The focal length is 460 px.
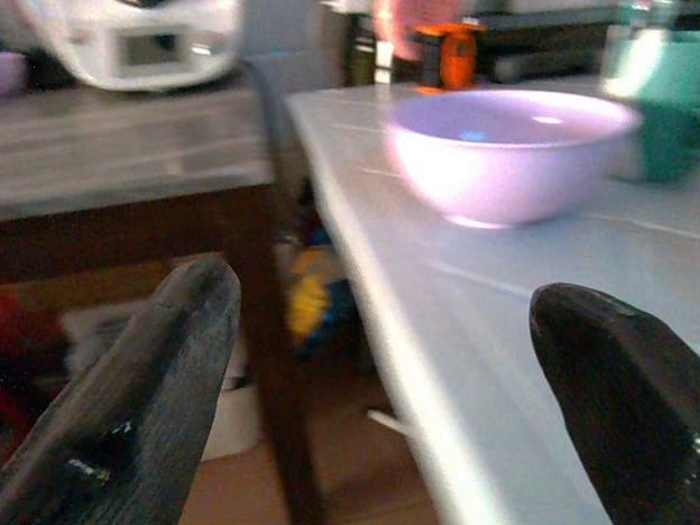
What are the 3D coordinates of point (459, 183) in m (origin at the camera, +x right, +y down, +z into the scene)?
(0.058, -0.042, 0.237)

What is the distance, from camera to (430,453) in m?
0.16

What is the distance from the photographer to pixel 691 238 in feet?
0.84

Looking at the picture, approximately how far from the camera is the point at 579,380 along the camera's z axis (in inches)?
3.17

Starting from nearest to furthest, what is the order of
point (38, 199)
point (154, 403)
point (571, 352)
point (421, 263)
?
1. point (154, 403)
2. point (571, 352)
3. point (421, 263)
4. point (38, 199)

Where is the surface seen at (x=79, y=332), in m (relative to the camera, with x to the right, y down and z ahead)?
(-0.549, 0.142, 0.908)

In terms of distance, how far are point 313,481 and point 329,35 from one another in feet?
2.77

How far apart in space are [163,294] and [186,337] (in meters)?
0.01

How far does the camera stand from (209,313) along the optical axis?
81 millimetres

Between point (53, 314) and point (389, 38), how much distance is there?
0.87 m

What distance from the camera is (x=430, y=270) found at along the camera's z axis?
24.6 centimetres

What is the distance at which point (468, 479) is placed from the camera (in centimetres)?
14.2

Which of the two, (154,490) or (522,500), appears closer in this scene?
(154,490)

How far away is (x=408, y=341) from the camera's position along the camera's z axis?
0.657 feet

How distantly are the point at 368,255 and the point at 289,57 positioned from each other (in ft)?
2.63

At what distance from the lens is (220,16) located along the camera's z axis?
2.275 ft

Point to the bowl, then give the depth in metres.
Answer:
[507,152], 0.210 metres

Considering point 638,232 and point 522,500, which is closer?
point 522,500
